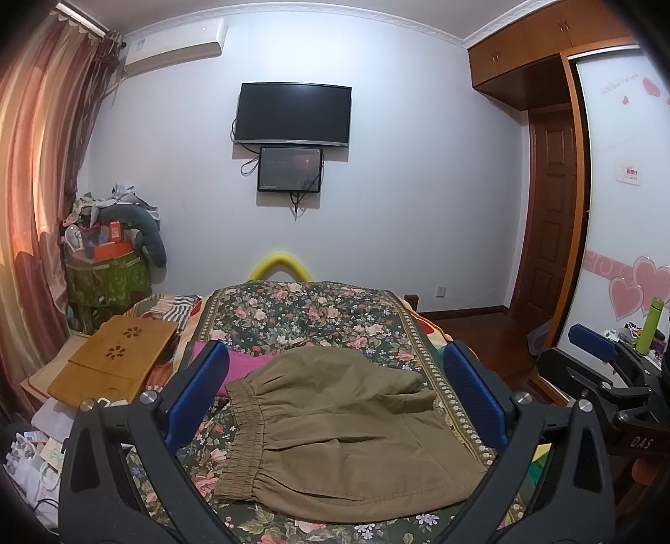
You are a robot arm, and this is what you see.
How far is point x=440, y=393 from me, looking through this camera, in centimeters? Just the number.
48.4
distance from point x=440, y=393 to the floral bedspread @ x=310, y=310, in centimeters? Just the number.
55.3
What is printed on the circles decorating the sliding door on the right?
They're hearts, not circles.
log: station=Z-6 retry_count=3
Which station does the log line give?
The log line gives station Z-6.
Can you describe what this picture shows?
Two dark gripper arms with blue pads reach over a bed with a flowery cover and a piece of clothing on it, in a bedroom with a screen on the wall.
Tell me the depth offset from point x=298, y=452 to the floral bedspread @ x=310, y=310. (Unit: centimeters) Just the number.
62.8
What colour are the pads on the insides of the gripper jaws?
The pads are blue.
